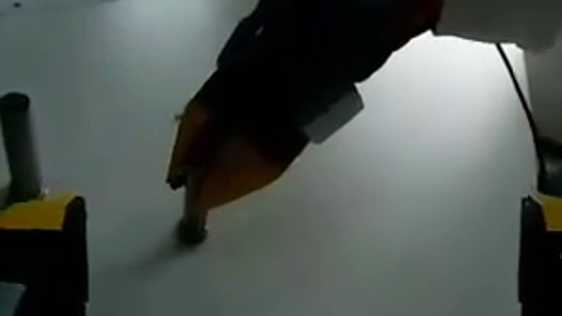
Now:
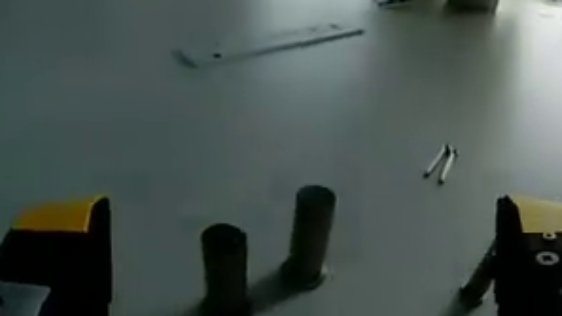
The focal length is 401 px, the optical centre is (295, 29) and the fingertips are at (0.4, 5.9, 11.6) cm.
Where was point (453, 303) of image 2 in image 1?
[170, 234]
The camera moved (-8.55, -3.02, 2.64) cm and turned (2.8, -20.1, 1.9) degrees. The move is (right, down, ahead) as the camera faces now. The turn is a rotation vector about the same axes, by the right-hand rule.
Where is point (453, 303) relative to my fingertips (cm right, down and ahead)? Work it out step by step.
Match in image 1: (170, 234)
Lens distortion: too large to triangulate
Depth ≈ 17.8 cm
Right of the camera ≈ 9.1 cm
Down from the camera ≈ 15.8 cm
From the fingertips = (right, down, depth) − fingertips = (9.1, 15.8, 17.8) − (0.4, 5.9, 11.6) = (8.7, 9.9, 6.2) cm
Is that point where the fingertips would close? no
